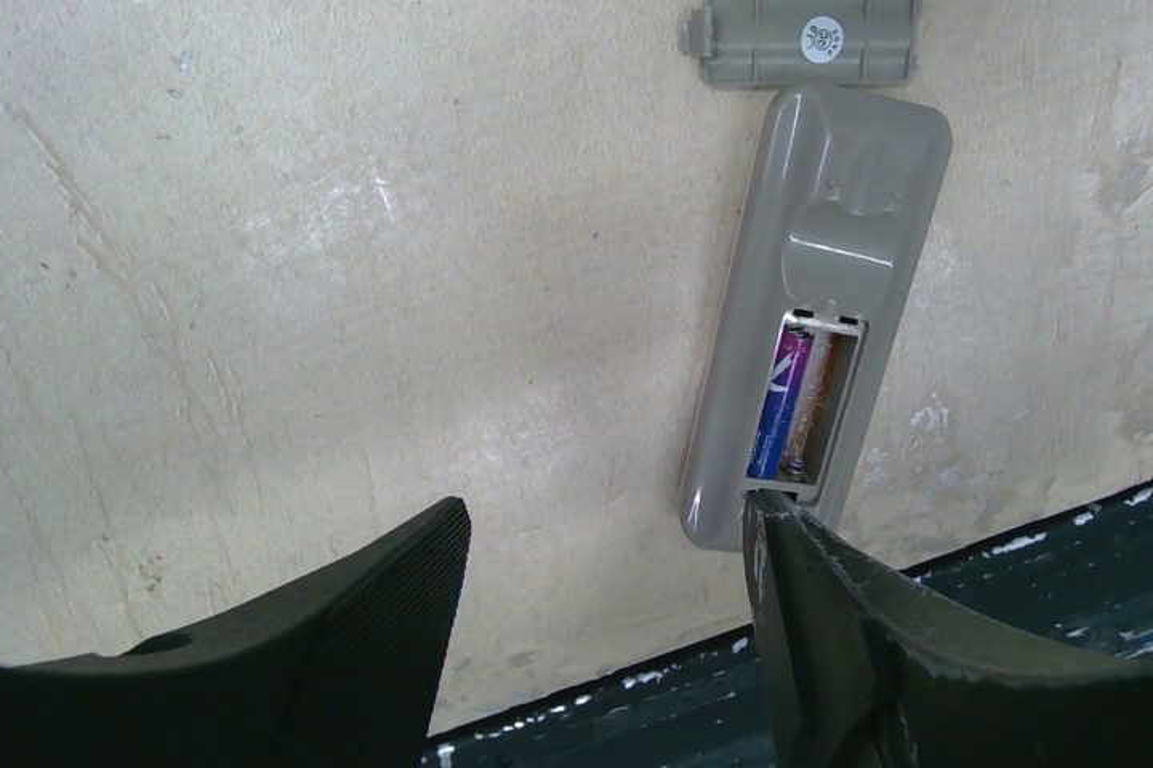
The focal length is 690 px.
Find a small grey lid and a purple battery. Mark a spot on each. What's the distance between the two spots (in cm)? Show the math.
Small grey lid: at (766, 44), depth ≈ 17.5 cm
Purple battery: at (793, 344), depth ≈ 18.4 cm
Difference across the image ≈ 7.7 cm
Depth difference = 18.4 - 17.5 = 0.9 cm
Distance = √(difference across the image² + depth difference²) = √(7.7² + 0.9²) = 7.8 cm
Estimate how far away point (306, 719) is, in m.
0.077
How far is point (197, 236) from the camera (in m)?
0.177
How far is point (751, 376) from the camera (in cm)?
18.5
